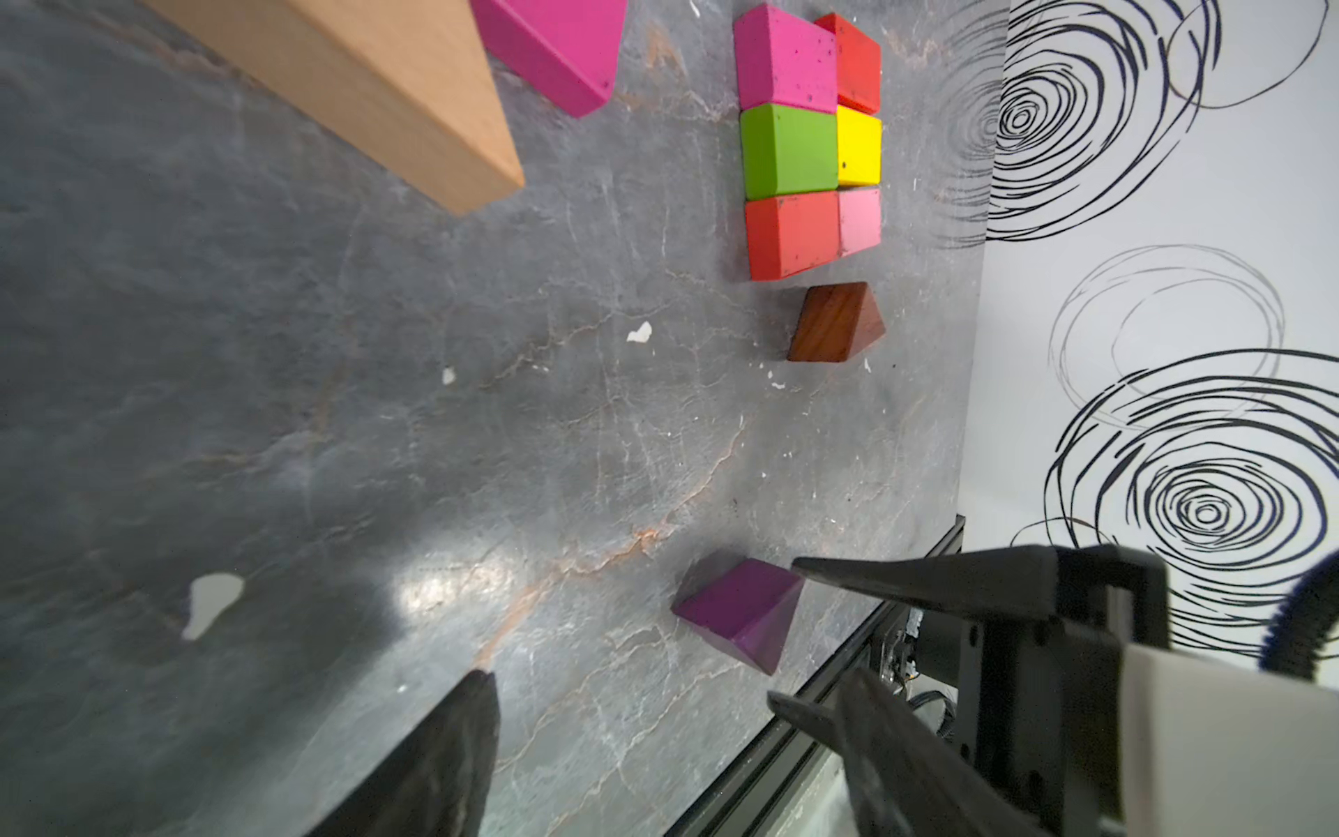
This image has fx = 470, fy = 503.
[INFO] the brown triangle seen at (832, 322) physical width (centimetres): 4.3
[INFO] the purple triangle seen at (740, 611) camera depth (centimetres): 17.9
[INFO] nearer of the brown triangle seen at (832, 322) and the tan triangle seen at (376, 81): tan triangle
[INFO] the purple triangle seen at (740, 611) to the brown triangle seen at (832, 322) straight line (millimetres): 131
